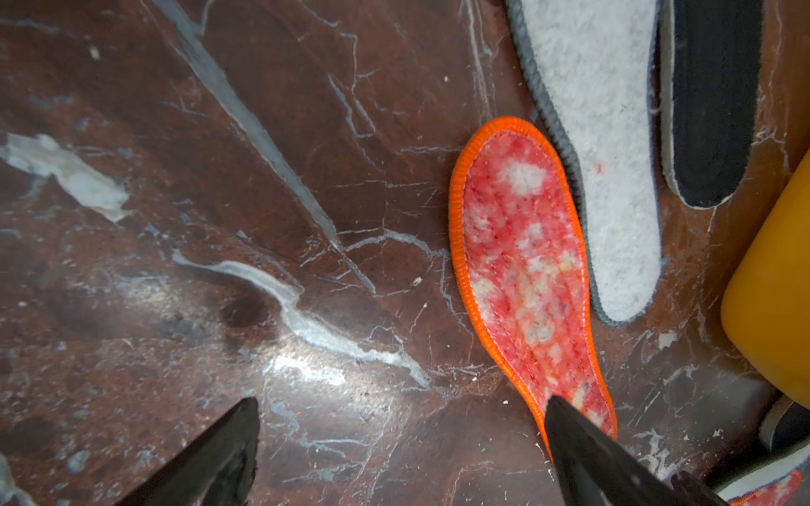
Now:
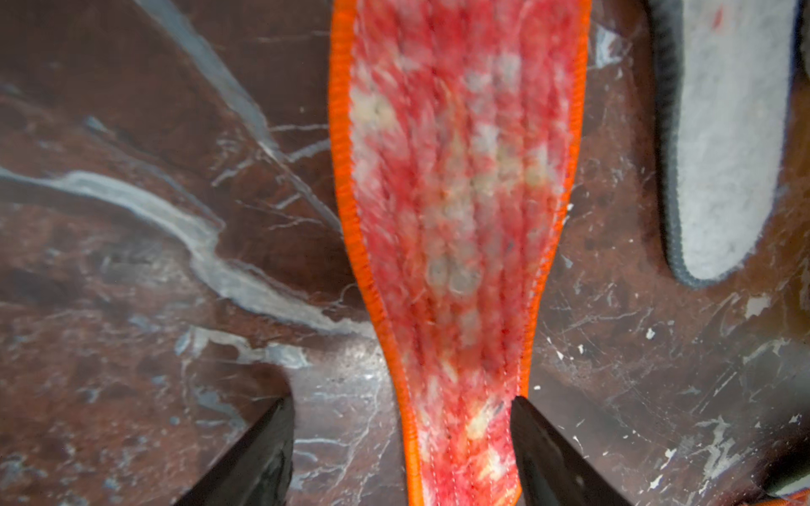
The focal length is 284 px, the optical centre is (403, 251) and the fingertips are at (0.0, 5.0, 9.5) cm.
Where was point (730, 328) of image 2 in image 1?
[648, 357]
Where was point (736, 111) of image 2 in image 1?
[623, 214]
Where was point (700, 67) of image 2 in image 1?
[595, 191]
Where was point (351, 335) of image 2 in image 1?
[375, 361]
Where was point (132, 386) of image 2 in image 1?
[231, 396]
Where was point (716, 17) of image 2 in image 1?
[600, 164]
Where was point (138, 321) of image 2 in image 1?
[243, 351]
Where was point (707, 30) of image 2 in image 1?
[596, 172]
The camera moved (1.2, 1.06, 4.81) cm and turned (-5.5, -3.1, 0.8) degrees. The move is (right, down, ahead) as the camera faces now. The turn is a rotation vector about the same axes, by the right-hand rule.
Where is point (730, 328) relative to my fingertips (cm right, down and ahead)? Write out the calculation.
In image 1: (648, 357)
Lens distortion: small
Without the rotation = (648, 357) rotated by (5.5, 3.1, -0.8) degrees = (669, 328)
Disparity in x = 669 - 730 = -61 px
Pixels from centre = 669 - 403 = 266 px
Depth = (focal length · move right - pixels from centre · move ahead) / disparity = (284 · 1.2 - 266 · 4.81) / (-61) = (340.8 - 1279.46) / (-61) = -938.66 / (-61) = 15.4 cm
Right of the camera ≈ 17.8 cm
Down from the camera ≈ 3.9 cm
Offset = (right, down, depth) - fingertips = (17.8, 3.9, 15.4) - (0.0, 5.0, 9.5) = (17.8, -1.1, 5.9) cm
Would the fingertips close on that exact spot? no
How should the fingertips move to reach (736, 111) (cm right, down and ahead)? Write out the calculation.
In image 1: (623, 214)
Lens distortion: small
Without the rotation = (623, 214) rotated by (5.5, 3.1, -0.8) degrees = (652, 180)
Disparity in x = 652 - 736 = -84 px
Pixels from centre = 652 - 403 = 249 px
Depth = (focal length · move right - pixels from centre · move ahead) / disparity = (284 · 1.2 - 249 · 4.81) / (-84) = (340.8 - 1197.69) / (-84) = -856.89 / (-84) = 10.2 cm
Right of the camera ≈ 12.0 cm
Down from the camera ≈ -4.7 cm
Offset = (right, down, depth) - fingertips = (12.0, -4.7, 10.2) - (0.0, 5.0, 9.5) = (12.0, -9.7, 0.7) cm
Would the fingertips close on that exact spot? no
